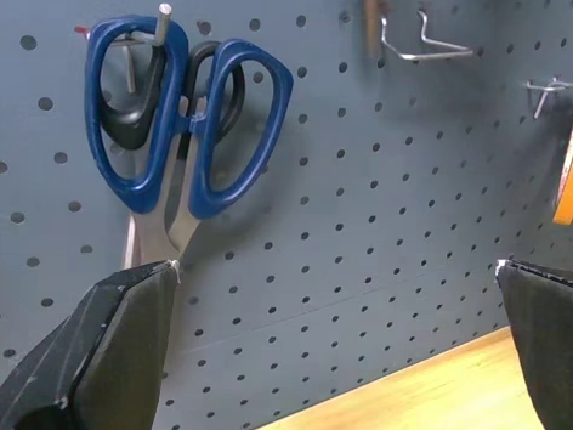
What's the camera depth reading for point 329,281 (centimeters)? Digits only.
31.4
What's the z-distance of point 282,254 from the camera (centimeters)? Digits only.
28.9
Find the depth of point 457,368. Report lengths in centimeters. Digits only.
38.6
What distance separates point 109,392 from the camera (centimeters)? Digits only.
7.0
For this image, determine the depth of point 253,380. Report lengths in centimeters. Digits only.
32.4
